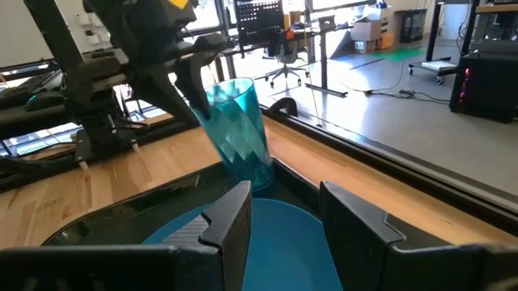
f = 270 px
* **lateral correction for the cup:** left by 49mm
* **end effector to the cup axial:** 218mm
